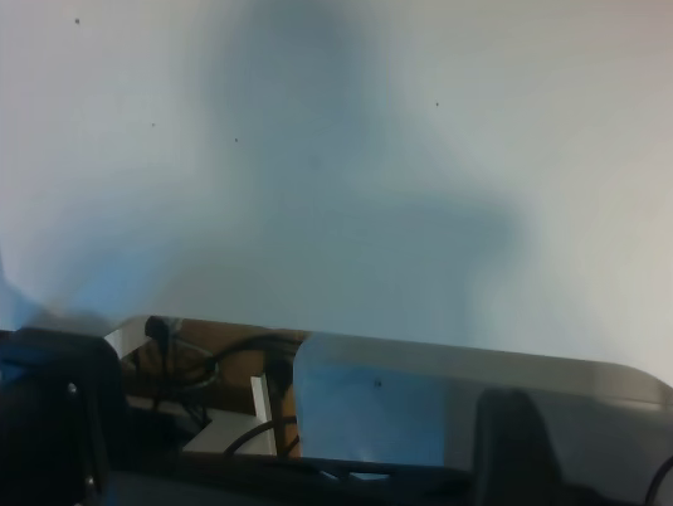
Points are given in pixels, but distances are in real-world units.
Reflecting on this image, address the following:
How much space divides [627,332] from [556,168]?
9.1 centimetres

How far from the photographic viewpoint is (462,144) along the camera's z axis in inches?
13.52

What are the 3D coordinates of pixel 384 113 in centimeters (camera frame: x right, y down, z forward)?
(2.7, -7.8, 36.1)

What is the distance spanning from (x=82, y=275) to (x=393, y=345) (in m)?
0.275

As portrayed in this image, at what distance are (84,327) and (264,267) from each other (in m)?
0.201

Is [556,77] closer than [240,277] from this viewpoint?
Yes

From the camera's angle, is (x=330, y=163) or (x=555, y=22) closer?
(x=555, y=22)

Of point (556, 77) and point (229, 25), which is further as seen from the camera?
point (229, 25)

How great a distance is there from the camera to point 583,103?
1.012 ft

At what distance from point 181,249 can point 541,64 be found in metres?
0.276

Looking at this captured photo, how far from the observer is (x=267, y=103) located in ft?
1.304

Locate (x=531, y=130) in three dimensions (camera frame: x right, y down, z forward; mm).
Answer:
(98, -62, 324)

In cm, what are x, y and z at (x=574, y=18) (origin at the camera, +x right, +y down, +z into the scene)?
(11.1, -11.0, 30.0)

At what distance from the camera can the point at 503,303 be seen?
35.6 cm

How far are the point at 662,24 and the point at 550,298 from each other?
0.466 ft

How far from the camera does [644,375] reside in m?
0.329

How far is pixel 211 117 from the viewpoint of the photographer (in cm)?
42.2

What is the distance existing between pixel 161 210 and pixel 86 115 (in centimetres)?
9.2

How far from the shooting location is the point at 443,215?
36.0 centimetres

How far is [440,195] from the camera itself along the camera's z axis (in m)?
0.357

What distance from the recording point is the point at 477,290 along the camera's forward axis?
36.1 centimetres
